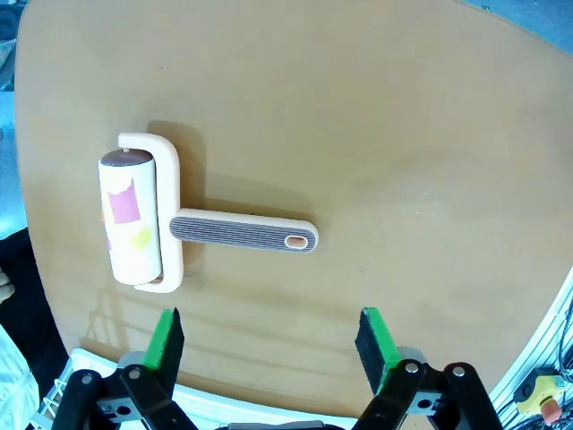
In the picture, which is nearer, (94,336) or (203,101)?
(203,101)

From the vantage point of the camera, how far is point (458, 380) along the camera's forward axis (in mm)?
90

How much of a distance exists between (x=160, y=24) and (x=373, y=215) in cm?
21.3

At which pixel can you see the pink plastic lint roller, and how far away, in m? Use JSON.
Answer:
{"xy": [162, 225], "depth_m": 0.234}

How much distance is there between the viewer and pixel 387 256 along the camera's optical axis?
0.244 m

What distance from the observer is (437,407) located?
0.309ft

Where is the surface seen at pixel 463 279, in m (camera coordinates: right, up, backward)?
(0.146, -0.048, -0.240)

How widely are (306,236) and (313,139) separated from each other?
6.7 centimetres

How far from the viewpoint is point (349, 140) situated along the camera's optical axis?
8.31 inches

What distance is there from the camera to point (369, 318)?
0.132 meters

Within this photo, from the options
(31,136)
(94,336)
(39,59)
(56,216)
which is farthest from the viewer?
(94,336)

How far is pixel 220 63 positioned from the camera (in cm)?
20.2

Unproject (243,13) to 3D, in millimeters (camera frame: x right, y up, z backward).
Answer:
(-30, 139, -185)

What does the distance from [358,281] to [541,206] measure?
0.542ft

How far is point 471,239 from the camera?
225 millimetres

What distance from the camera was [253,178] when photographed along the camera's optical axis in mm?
235

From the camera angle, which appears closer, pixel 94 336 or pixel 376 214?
pixel 376 214

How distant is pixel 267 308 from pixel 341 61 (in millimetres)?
213
